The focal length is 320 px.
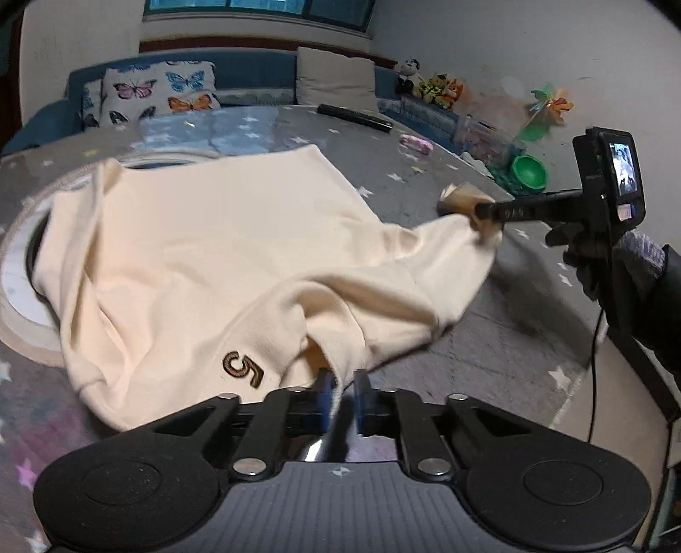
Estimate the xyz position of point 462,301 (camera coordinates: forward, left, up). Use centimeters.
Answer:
(25.3, -10.1, -0.2)

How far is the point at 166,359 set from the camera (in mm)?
158

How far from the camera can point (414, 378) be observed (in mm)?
198

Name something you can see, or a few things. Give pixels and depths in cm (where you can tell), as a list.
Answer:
- round cushion [21,272]
- green bowl [529,172]: 160.3 cm
- black remote [353,115]: 58.6 cm
- pinwheel [549,107]: 131.8 cm
- cream shirt [204,255]: 22.5 cm
- grey star-patterned bed [490,340]: 24.1 cm

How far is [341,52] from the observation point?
209.6cm

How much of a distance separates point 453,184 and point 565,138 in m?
1.656

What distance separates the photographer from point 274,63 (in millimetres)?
1509

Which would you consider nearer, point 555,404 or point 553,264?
point 555,404

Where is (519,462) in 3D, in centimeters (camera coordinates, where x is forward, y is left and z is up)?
(5.5, -3.9, -3.6)

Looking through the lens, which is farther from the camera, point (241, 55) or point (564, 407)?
point (241, 55)

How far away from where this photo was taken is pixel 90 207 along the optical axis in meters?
0.216

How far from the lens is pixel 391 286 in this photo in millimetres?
197

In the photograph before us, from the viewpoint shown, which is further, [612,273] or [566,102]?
[566,102]

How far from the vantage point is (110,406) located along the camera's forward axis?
0.394ft

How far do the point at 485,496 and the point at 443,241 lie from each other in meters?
0.272

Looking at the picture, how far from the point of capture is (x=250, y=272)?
227 mm

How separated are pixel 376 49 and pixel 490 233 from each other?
9.909 ft

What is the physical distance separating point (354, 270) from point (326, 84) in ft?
6.584
